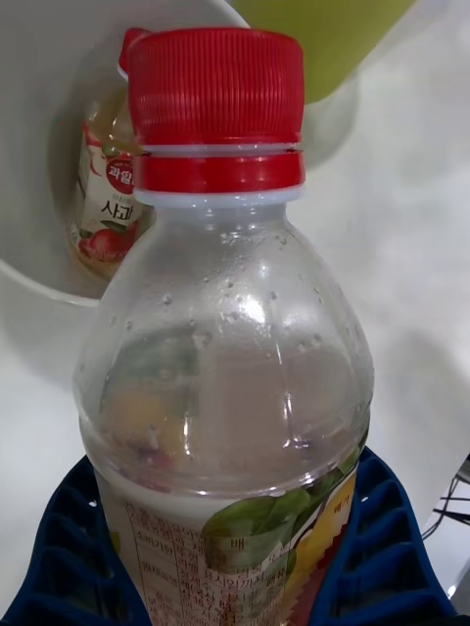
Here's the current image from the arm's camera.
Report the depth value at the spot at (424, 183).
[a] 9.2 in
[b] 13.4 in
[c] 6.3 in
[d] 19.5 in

d

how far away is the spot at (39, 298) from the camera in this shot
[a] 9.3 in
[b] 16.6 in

b

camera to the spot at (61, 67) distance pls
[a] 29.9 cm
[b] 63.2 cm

a

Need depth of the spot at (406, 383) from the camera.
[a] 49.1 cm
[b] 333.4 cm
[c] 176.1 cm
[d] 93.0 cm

a

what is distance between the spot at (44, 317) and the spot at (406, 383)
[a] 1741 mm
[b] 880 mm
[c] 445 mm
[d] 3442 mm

c

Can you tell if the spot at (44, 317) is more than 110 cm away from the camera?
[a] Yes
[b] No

b

